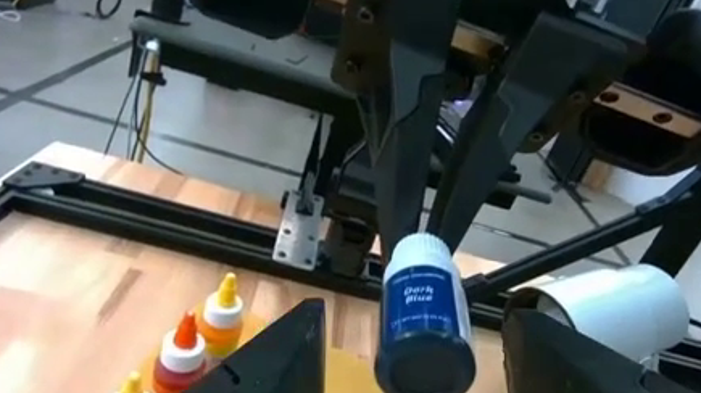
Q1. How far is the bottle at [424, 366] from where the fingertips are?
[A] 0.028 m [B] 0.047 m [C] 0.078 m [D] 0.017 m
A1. [D]

